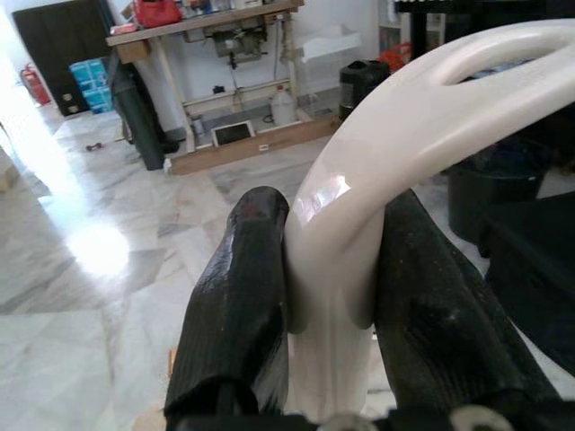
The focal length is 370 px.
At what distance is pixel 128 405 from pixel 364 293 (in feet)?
3.434

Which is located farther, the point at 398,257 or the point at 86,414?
the point at 86,414

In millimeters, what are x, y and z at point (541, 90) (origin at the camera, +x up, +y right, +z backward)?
(26, 55, -79)

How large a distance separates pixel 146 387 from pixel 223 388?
1019mm

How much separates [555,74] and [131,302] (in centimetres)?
132.8

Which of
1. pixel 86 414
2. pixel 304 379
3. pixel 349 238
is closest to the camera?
pixel 349 238

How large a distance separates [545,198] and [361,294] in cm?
108.8

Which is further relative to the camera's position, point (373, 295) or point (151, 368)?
point (151, 368)

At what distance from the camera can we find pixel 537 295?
866 mm

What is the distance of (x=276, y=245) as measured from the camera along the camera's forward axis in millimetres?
74

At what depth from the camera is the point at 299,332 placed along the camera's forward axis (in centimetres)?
8.0

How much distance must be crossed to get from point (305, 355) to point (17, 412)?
47.75 inches

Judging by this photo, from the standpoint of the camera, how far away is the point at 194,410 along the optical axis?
83 millimetres

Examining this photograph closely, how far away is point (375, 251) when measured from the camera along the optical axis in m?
0.068

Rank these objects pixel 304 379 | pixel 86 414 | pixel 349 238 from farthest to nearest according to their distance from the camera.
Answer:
pixel 86 414 → pixel 304 379 → pixel 349 238

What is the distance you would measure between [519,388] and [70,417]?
112.4cm

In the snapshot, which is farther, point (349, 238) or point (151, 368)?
point (151, 368)

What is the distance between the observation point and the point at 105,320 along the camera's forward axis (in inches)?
46.21

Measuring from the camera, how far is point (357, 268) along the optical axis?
67 millimetres

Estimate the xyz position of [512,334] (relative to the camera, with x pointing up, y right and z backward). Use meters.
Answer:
(-0.032, 0.057, -0.092)

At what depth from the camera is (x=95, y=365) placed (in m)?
1.026

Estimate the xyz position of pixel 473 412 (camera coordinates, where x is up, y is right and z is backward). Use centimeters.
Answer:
(-4.7, 4.3, -8.3)

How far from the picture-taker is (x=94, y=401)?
0.931 meters
